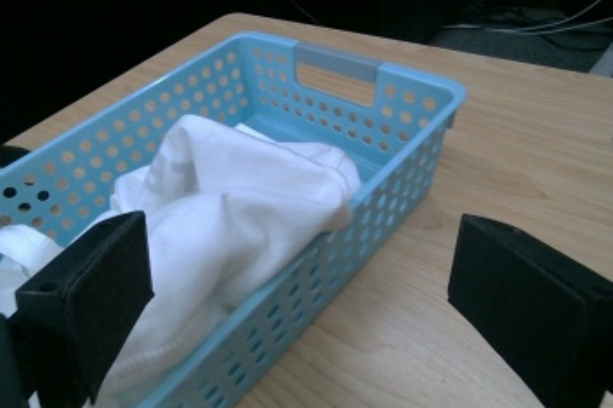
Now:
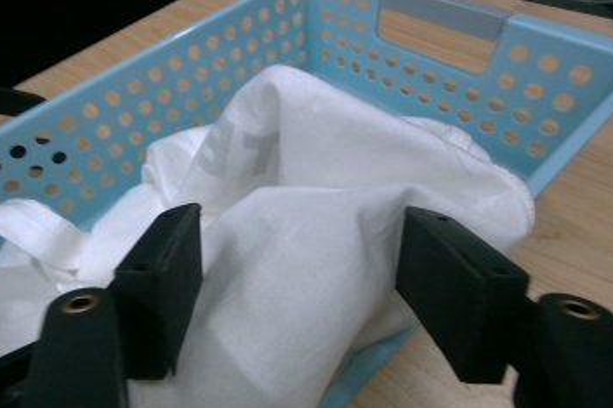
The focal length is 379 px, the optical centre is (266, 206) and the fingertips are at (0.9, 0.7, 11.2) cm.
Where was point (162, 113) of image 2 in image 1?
[127, 155]
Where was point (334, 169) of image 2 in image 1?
[230, 178]
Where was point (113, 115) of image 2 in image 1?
[87, 159]
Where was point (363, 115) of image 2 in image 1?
[242, 141]
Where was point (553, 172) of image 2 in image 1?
[390, 169]
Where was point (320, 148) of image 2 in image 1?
[218, 166]
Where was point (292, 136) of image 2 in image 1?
[200, 160]
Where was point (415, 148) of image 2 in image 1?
[276, 160]
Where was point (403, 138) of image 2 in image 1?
[267, 154]
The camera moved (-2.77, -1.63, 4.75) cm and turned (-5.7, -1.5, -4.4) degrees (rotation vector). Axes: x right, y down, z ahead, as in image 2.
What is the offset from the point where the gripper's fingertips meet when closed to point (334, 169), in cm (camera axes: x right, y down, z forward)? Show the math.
Same point in image 1: (230, 178)
Lens distortion: small
Corrected for the turn = (230, 178) rotated by (5.7, 1.5, 4.4) degrees = (243, 137)
Shift in x = 243 - 334 = -91 px
Pixels from centre = 243 - 266 = -23 px
Depth = (focal length * move right - pixels from centre * move ahead) / shift = (379 * (-2.77) - (-23) * 4.75) / (-91) = (-1049.83 - (-109.25)) / (-91) = -940.58 / (-91) = 10.3 cm
Right of the camera = (x - centre x) * depth / focal length = (334 - 266) * 10.3 / 379 = 1.8 cm
Down from the camera = (y - centre y) * depth / focal length = (169 - 206) * 10.3 / 379 = -1.0 cm
Offset = (right, down, depth) - fingertips = (1.8, -1.0, 10.3) - (0.9, 0.7, 11.2) = (0.9, -1.7, -0.9) cm
Between the fingers? no
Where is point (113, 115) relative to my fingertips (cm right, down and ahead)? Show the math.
Same point in image 1: (87, 159)
Lens distortion: small
Corrected for the turn = (87, 159) rotated by (5.7, 1.5, 4.4) degrees = (101, 108)
Shift in x = 101 - 113 = -12 px
Pixels from centre = 101 - 266 = -165 px
Depth = (focal length * move right - pixels from centre * move ahead) / shift = (379 * (-2.77) - (-165) * 4.75) / (-12) = (-1049.83 - (-783.75)) / (-12) = -266.08 / (-12) = 22.2 cm
Right of the camera = (x - centre x) * depth / focal length = (113 - 266) * 22.2 / 379 = -9.0 cm
Down from the camera = (y - centre y) * depth / focal length = (115 - 206) * 22.2 / 379 = -5.3 cm
Offset = (right, down, depth) - fingertips = (-9.0, -5.3, 22.2) - (0.9, 0.7, 11.2) = (-9.9, -6.0, 11.0) cm
Between the fingers? no
